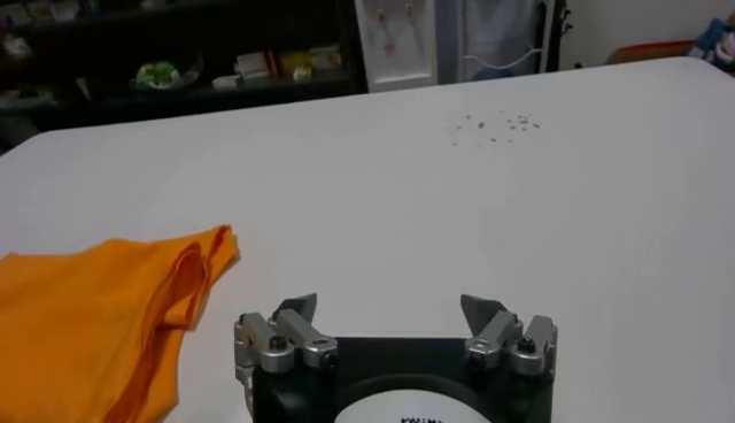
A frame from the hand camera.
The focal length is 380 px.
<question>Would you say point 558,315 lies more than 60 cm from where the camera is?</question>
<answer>No.</answer>
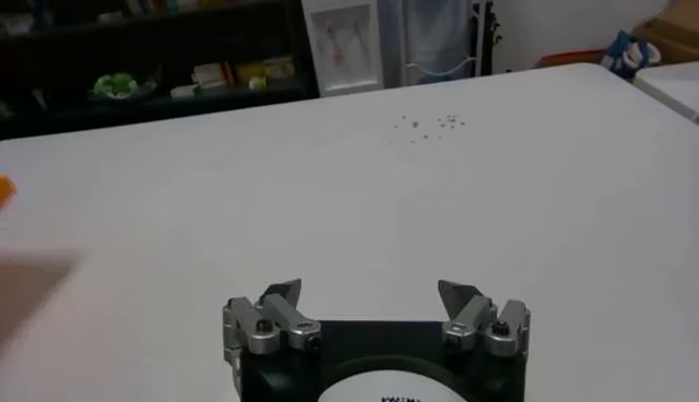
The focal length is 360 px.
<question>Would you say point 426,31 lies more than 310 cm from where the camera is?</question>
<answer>No.</answer>
